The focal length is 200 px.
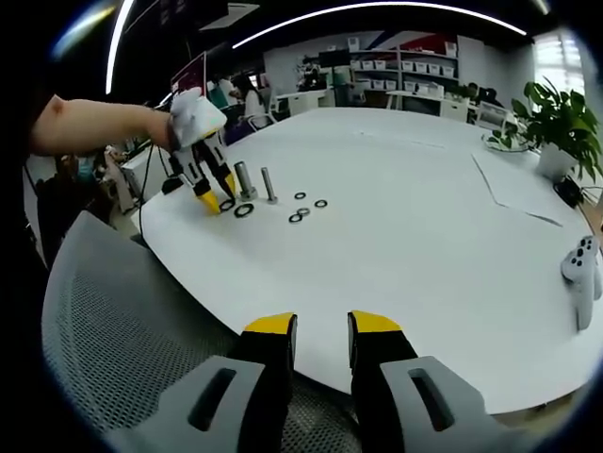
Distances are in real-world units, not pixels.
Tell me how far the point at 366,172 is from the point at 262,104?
257.6cm

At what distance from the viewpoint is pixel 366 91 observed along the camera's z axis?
14.028ft

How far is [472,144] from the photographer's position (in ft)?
1.520

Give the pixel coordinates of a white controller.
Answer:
(584, 278)

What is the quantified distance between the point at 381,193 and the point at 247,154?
432 millimetres

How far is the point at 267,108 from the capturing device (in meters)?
2.311

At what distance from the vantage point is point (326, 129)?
0.636 meters

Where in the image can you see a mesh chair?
(122, 330)

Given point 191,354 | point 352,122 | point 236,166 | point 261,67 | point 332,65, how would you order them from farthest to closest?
1. point 261,67
2. point 332,65
3. point 352,122
4. point 236,166
5. point 191,354

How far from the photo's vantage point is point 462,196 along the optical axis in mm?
267

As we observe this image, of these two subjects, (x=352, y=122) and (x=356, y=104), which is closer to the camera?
(x=352, y=122)

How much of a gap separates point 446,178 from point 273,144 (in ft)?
1.599

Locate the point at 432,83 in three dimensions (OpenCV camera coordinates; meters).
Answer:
(2.901, -3.438, 3.208)

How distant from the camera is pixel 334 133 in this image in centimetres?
58.7

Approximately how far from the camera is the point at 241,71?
385.2 centimetres

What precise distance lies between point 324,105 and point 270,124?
1917 mm

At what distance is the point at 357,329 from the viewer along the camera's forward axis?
83 mm

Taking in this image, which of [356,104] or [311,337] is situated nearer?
[311,337]

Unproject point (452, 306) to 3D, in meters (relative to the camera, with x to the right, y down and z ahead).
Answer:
(0.134, 0.077, 0.145)
